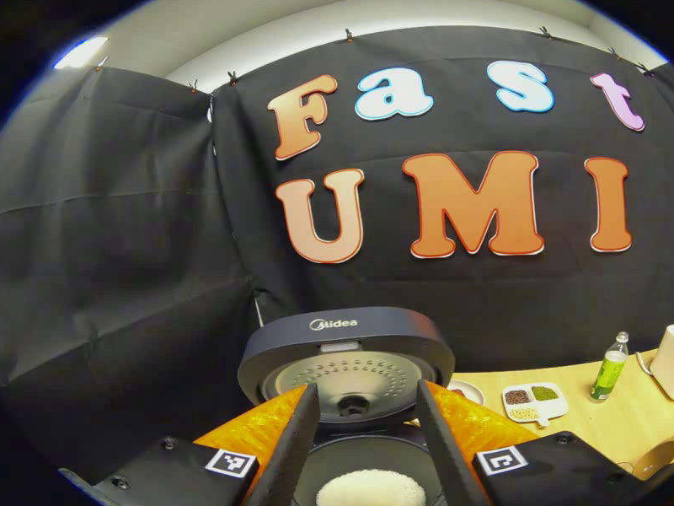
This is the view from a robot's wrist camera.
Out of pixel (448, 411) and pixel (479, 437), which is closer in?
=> pixel (479, 437)
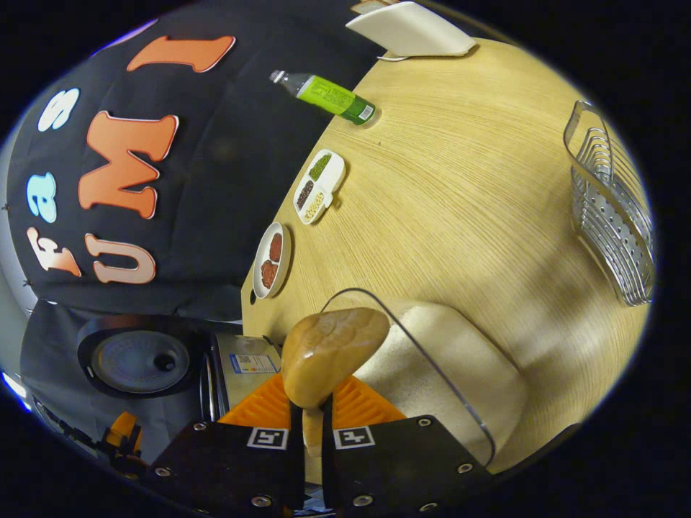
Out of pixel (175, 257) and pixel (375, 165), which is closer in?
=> pixel (375, 165)
